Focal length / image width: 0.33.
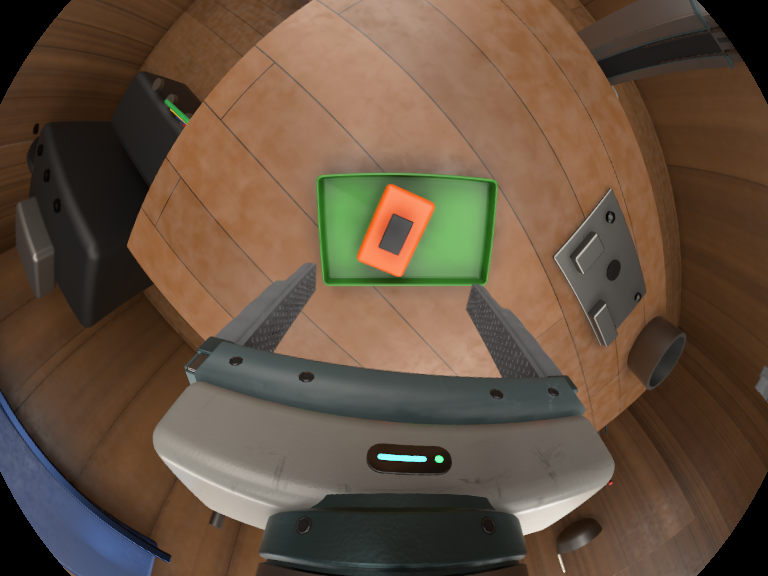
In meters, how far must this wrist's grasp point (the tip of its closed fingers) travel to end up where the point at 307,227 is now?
0.263

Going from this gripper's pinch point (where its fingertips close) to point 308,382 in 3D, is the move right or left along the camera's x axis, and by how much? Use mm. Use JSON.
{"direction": "left", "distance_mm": 29}

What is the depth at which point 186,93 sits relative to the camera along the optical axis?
63.8 cm

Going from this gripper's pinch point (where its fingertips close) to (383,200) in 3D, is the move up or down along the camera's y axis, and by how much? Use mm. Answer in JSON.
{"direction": "up", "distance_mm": 126}

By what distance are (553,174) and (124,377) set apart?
195.3 cm

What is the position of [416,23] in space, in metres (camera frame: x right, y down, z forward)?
(0.054, -0.442, 0.262)

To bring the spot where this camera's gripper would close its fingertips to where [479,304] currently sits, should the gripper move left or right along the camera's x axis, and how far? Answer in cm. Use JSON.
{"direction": "right", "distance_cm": 6.4}

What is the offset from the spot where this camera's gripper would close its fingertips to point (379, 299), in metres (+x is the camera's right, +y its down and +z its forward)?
(-0.016, 0.022, 0.254)

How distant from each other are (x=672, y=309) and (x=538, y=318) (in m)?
2.543

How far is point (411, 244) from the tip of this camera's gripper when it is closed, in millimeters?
190

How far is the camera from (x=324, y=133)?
13.69 inches

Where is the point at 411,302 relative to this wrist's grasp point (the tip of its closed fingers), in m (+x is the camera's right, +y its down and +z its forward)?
(0.042, 0.027, 0.257)

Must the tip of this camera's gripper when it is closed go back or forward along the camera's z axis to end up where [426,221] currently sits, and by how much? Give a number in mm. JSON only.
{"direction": "forward", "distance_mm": 162}

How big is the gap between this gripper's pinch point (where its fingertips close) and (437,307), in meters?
0.279

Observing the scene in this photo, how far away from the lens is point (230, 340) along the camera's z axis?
0.093 m

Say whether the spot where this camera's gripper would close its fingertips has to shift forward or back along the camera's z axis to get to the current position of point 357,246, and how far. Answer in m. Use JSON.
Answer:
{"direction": "forward", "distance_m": 0.211}

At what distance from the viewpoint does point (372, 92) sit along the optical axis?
321 mm

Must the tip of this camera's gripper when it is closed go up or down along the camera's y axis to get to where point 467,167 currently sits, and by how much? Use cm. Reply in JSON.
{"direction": "up", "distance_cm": 19.4}

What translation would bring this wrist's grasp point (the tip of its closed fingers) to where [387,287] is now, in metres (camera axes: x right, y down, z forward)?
(-0.002, 0.000, 0.245)

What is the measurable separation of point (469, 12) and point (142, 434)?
1.962m
